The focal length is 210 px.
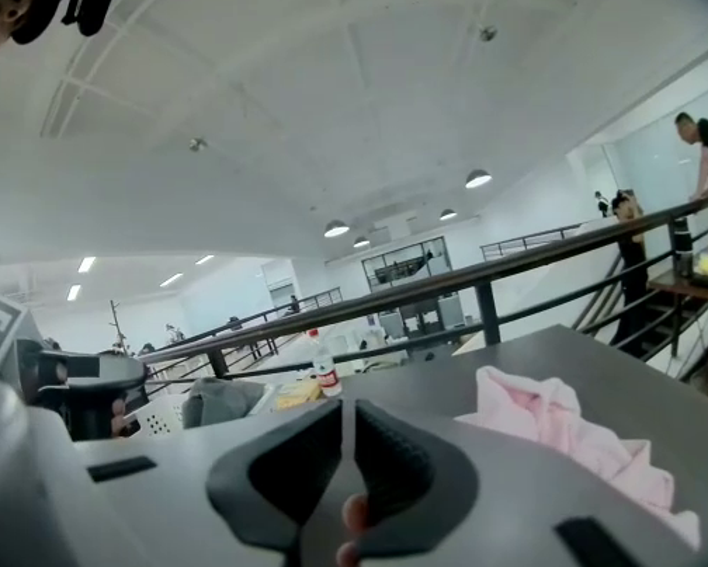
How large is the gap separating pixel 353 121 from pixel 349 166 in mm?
1085

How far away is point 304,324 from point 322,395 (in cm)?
32.4

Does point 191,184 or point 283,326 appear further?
point 191,184

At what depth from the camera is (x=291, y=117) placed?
8.505 feet

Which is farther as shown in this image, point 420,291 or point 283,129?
point 283,129

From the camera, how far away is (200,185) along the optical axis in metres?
2.642

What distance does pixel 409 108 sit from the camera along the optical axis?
2.886 m

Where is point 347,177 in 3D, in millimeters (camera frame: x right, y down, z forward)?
(-129, -2311, 4377)

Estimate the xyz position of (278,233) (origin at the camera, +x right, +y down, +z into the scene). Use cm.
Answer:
(-172.0, -115.8, 466.9)

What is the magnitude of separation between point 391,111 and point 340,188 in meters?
2.099

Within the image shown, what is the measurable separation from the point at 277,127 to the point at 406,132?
2.254m

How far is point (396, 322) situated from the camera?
8.374 metres

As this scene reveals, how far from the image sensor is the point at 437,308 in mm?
8020

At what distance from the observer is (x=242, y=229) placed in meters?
3.531

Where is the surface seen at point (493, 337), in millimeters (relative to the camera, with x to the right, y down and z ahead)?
(544, 205, 728)

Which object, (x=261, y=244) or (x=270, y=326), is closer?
(x=270, y=326)

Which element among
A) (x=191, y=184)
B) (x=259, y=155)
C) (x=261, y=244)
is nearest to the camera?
(x=191, y=184)

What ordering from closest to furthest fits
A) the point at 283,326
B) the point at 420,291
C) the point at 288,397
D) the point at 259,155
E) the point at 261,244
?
the point at 288,397
the point at 420,291
the point at 283,326
the point at 259,155
the point at 261,244

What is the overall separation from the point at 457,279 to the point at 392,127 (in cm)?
370.6

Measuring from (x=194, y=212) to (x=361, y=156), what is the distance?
3122 millimetres

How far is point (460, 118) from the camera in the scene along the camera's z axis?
3.128m

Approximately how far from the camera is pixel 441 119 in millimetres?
3161

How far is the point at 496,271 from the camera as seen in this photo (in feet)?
2.344
